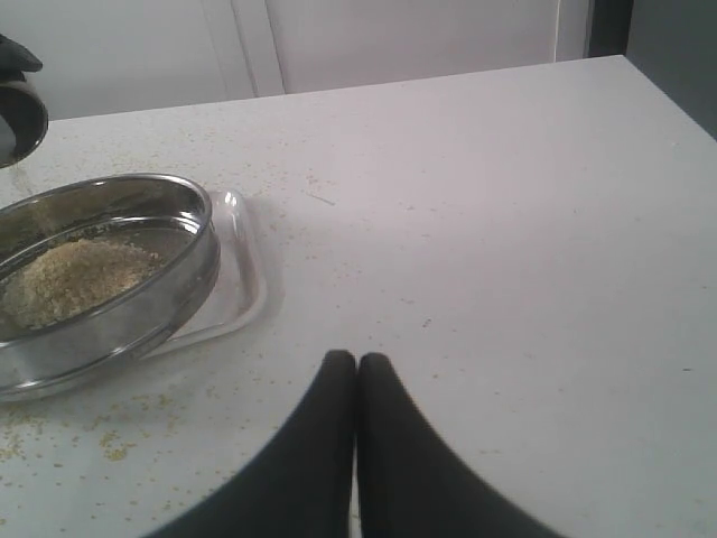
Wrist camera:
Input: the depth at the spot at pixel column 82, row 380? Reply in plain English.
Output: It's roughly 0.332 metres from the lens.
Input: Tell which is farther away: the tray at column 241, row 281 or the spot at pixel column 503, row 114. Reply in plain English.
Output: Probably the spot at pixel column 503, row 114.
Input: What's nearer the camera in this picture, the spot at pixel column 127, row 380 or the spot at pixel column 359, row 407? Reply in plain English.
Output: I'd say the spot at pixel column 359, row 407.
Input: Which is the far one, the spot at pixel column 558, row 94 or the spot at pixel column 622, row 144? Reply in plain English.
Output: The spot at pixel column 558, row 94 is the more distant one.
